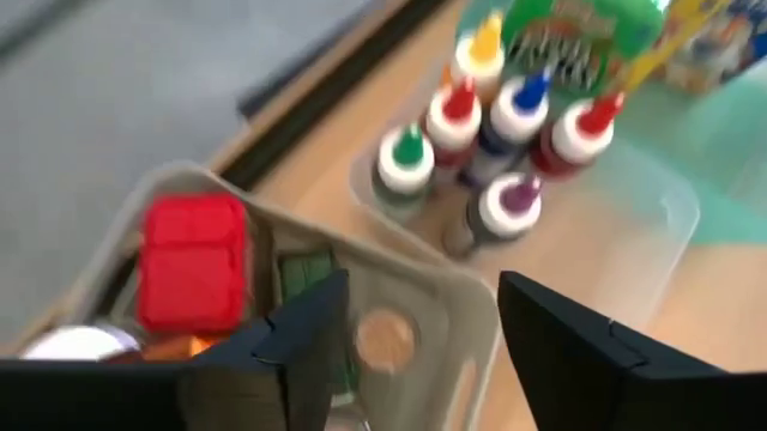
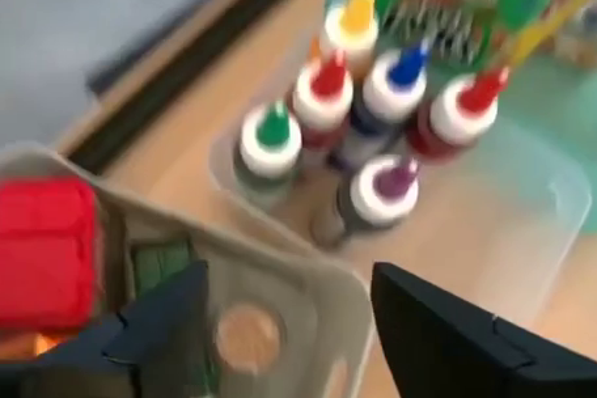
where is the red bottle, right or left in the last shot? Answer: Right
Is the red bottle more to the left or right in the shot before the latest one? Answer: Right
